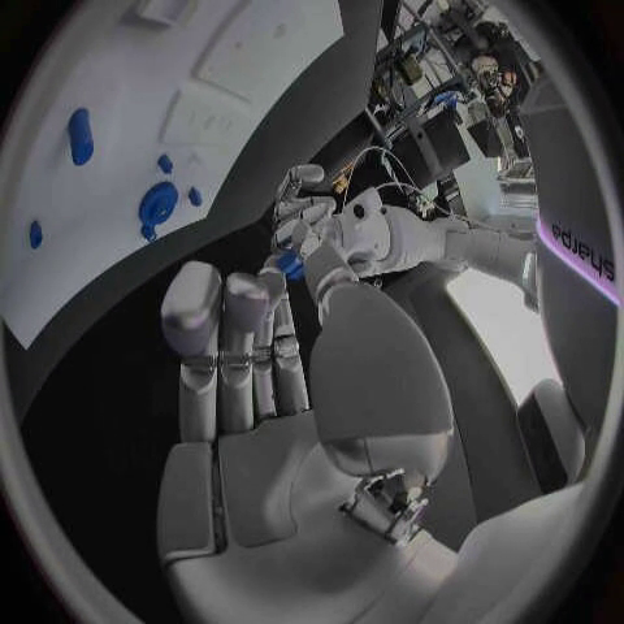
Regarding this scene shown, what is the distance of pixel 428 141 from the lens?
68.2 cm

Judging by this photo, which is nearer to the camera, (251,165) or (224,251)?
(251,165)

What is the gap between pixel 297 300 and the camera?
53.55 inches

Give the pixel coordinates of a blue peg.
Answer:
[82,134]

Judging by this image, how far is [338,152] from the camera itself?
1067mm

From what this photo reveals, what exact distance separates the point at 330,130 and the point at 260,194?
0.945 ft

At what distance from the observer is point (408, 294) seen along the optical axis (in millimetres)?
2230

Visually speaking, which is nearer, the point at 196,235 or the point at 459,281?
the point at 196,235

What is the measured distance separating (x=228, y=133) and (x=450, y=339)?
2062 mm

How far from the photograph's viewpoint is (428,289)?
1995mm

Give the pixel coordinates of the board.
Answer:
(86, 255)

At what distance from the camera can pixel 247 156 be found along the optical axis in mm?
282

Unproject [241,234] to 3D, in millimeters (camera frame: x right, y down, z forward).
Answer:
(-443, -415, 1087)

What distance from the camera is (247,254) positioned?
109.1cm

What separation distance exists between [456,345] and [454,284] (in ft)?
2.314

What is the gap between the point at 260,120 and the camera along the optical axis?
214 millimetres

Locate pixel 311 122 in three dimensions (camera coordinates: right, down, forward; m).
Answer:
(0.011, -0.372, 0.334)

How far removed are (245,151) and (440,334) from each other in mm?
2063

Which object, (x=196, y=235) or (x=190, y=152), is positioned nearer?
(x=190, y=152)
